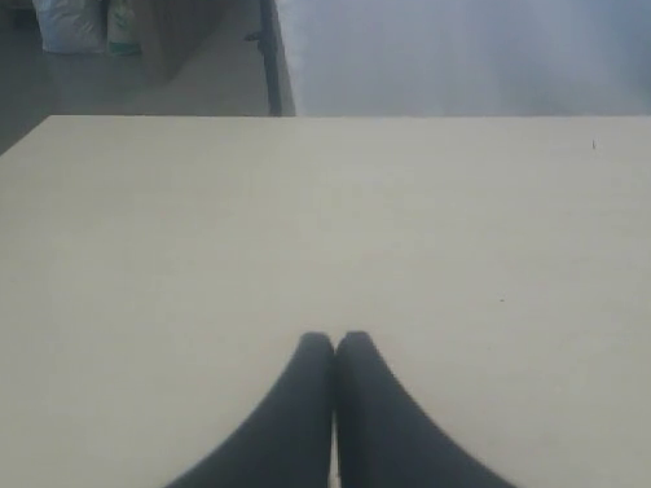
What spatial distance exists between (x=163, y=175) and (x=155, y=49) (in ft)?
6.015

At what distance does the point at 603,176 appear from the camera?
56.6 centimetres

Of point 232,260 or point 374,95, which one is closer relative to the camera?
point 232,260

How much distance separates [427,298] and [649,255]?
0.560ft

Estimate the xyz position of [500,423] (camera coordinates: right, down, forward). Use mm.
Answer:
(92, 95, 340)

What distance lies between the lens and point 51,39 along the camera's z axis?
268.1cm

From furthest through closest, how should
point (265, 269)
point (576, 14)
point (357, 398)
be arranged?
point (576, 14)
point (265, 269)
point (357, 398)

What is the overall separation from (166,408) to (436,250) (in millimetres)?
226

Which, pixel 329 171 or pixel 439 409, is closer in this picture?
pixel 439 409

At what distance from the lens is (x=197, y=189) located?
1.882 feet

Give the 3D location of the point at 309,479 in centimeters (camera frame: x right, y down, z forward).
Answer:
(-0.2, 2.5, 6.9)

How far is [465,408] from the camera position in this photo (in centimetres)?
35.0

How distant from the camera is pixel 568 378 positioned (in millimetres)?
364

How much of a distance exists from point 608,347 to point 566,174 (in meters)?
0.232

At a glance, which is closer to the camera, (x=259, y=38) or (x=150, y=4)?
(x=259, y=38)

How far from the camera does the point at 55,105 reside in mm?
2191

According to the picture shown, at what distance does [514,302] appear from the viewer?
42.4 cm

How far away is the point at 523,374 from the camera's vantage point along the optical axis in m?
0.369

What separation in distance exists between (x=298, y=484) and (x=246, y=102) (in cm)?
215.3

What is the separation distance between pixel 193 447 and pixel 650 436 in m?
0.234

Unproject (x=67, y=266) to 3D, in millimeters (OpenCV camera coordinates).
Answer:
(-190, 16, 480)

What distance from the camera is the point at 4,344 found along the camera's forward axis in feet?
1.343

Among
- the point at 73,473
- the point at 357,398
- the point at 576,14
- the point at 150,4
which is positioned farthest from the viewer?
the point at 150,4
